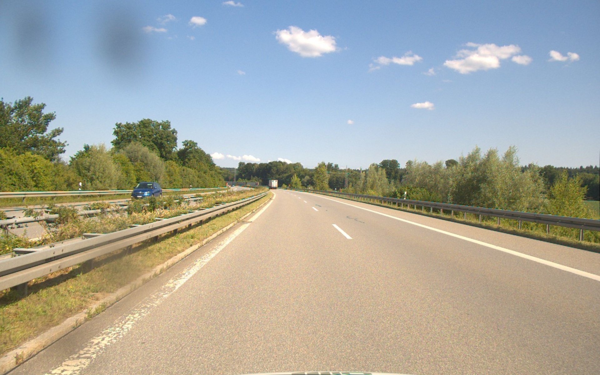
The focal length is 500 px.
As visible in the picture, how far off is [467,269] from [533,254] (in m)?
2.95

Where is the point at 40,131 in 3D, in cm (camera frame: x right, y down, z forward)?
(-3244, -622, 6197)

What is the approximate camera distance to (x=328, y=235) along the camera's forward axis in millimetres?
16366

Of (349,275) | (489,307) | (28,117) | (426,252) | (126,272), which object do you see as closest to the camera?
(489,307)

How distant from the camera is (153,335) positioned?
520 cm

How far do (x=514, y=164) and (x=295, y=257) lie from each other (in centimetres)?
2857

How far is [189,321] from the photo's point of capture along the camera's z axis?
5.78 meters

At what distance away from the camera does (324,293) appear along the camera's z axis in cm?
738

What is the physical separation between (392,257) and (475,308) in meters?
4.67

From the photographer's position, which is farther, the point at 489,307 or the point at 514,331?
the point at 489,307

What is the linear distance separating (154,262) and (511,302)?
5973 mm

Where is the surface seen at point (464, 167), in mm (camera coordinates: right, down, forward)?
(13002, -1361, 41142)

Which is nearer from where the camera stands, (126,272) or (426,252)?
(126,272)

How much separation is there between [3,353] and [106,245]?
140 inches

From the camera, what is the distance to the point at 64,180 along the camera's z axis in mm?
44998

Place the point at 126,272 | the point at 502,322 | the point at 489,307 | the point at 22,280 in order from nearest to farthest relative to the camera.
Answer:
1. the point at 22,280
2. the point at 502,322
3. the point at 489,307
4. the point at 126,272

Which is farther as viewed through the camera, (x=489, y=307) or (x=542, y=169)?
(x=542, y=169)

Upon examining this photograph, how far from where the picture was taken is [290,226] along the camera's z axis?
782 inches

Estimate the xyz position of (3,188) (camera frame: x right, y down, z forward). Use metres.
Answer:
(-20.11, 0.23, 33.63)

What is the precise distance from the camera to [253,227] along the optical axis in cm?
1906

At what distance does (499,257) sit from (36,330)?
9577 millimetres

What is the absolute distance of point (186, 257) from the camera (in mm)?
10853

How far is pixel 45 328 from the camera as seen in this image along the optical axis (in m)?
5.08
